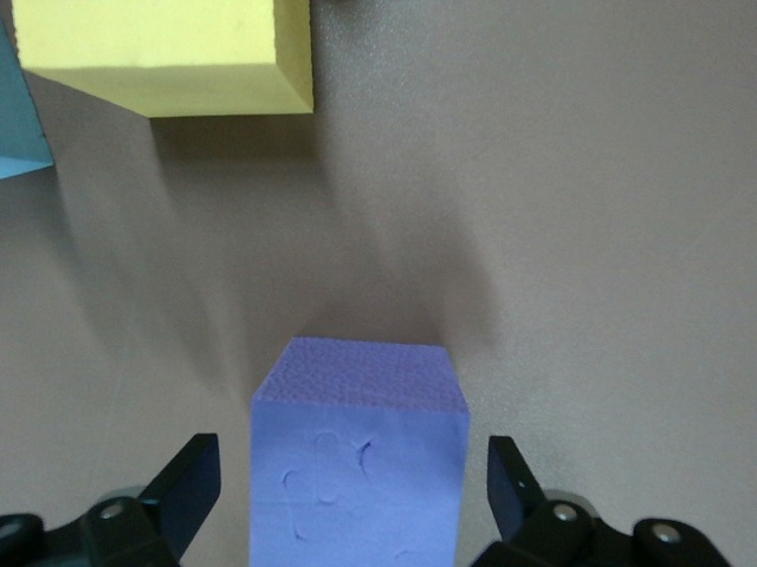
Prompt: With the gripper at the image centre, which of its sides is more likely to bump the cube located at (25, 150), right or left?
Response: left

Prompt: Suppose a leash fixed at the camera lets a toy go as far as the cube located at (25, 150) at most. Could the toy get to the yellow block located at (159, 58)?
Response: yes

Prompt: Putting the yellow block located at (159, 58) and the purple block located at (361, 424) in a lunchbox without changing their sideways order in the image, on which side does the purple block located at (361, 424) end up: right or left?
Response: right

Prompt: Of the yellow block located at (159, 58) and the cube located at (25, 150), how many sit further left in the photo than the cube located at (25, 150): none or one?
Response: none

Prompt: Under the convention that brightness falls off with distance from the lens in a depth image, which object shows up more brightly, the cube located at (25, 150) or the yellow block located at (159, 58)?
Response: the yellow block

